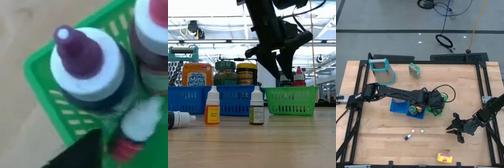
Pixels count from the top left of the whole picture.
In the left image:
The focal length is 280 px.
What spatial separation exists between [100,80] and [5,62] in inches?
5.52

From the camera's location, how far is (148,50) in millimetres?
109

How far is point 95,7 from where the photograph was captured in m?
0.215

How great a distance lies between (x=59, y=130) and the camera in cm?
14.0

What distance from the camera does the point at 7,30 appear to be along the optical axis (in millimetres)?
229

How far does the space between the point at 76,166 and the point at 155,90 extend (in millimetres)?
99

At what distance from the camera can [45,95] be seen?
146 mm

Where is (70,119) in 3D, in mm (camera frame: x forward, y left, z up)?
(151, 7, -19)

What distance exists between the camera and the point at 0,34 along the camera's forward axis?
230 millimetres

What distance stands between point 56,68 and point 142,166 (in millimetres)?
110

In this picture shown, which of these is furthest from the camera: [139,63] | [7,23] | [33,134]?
[7,23]

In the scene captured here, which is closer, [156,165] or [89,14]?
[156,165]

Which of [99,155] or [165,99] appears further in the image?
[165,99]

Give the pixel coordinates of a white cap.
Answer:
[134, 129]

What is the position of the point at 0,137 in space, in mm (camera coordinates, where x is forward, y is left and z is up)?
(212, 60, -39)

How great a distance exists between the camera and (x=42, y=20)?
224 millimetres

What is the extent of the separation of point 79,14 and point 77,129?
0.338 feet

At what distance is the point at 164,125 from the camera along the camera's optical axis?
0.183 meters
